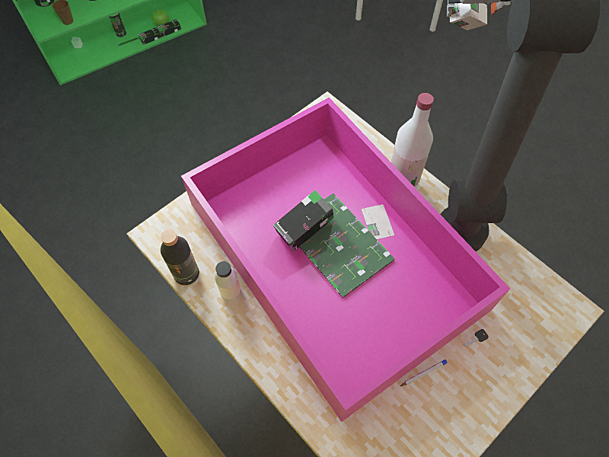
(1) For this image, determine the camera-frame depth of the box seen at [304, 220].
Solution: Roughly 114.3 cm
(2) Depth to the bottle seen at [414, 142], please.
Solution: Roughly 110.7 cm
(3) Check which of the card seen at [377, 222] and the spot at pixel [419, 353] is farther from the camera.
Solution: The card seen at [377, 222]
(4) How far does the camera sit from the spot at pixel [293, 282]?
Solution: Roughly 117.2 cm
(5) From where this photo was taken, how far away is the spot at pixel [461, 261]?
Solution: Roughly 111.6 cm
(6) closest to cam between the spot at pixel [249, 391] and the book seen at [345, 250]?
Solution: The book seen at [345, 250]
